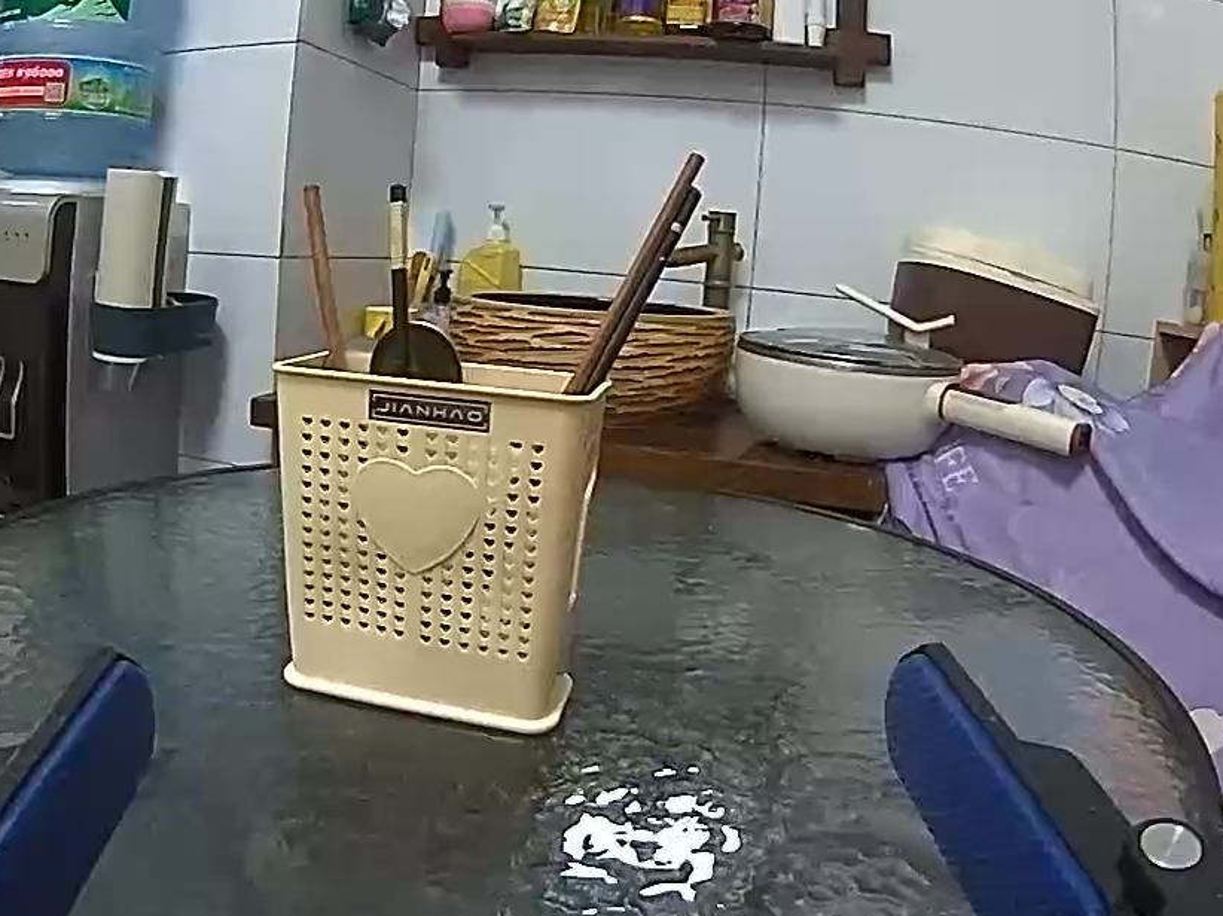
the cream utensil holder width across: 0.13 m
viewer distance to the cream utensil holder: 0.39 m
